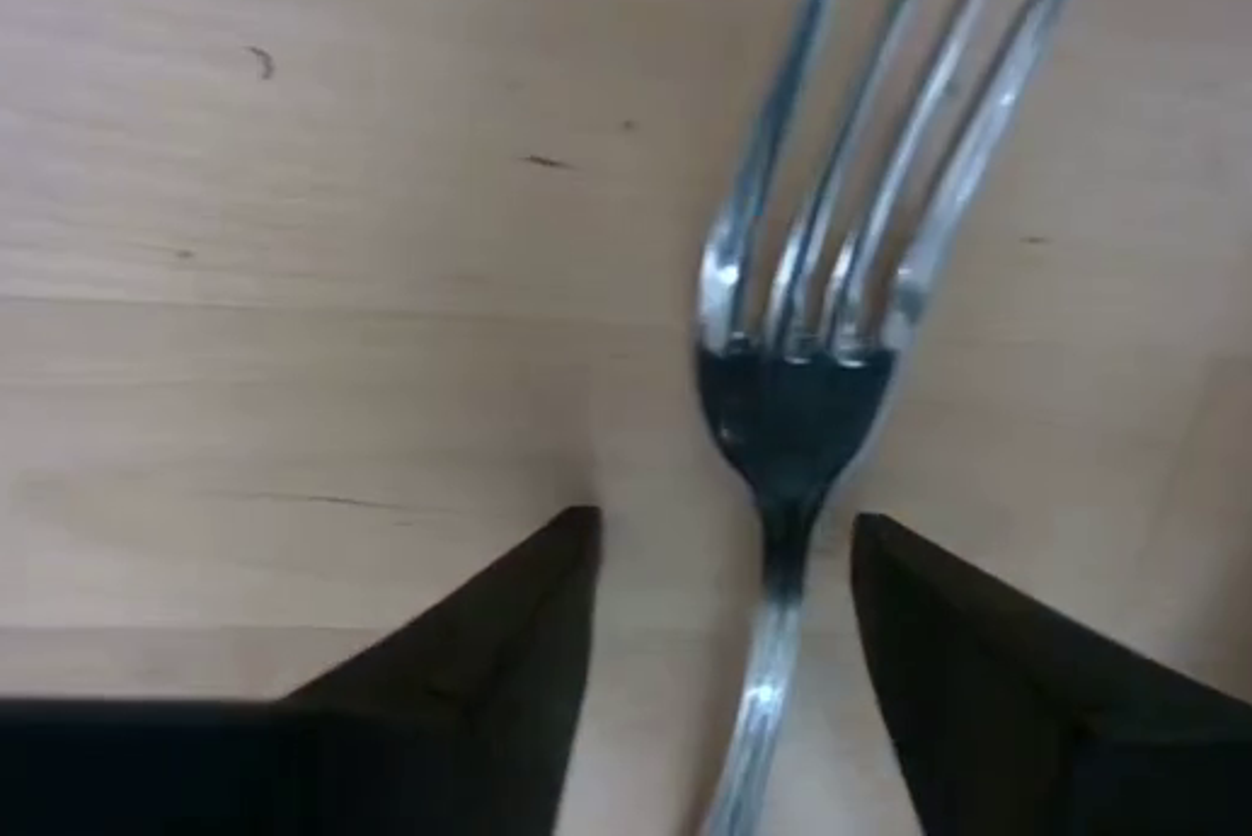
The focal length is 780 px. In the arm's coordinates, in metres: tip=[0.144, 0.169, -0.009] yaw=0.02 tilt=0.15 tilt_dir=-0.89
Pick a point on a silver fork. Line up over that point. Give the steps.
Silver fork: pixel (795, 374)
Where the gripper would land: (723, 530)
Error right in the image ≈ 0.007 m
Error up in the image ≈ 0.025 m
Image right, in the arm's axes = (cos(yaw), sin(yaw)) = (cos(0.02), sin(0.02)) = (1.000, 0.020)
Image up, in the arm's axes = (-sin(yaw), cos(yaw)) = (-0.020, 1.000)
Move = error right × image right + error up × image up = 0.007 × (1.000, 0.020) + 0.025 × (-0.020, 1.000) = (0.007, 0.025) m
Target = tip + move = (0.144, 0.169) + (0.007, 0.025) = (0.151, 0.194) m
Length of the move = √(0.007² + 0.025²) = 0.026 m
Lined up already (within 0.02 m)? 0.026 ≥ 0.02, so no
